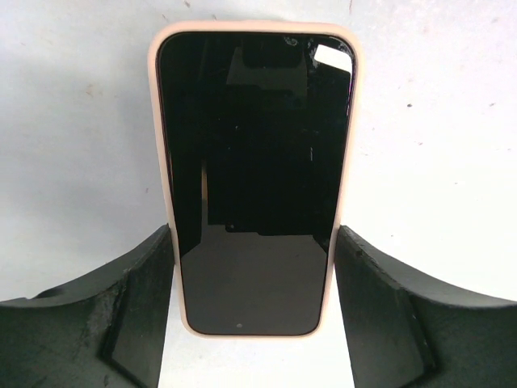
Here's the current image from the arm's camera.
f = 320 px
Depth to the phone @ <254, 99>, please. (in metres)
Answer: 0.11
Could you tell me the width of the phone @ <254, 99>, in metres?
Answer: 0.07
